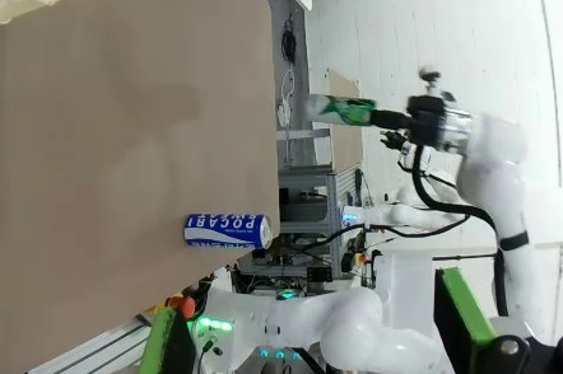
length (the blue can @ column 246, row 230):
0.135 metres
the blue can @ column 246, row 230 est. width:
0.051 metres
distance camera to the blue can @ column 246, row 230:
0.674 metres
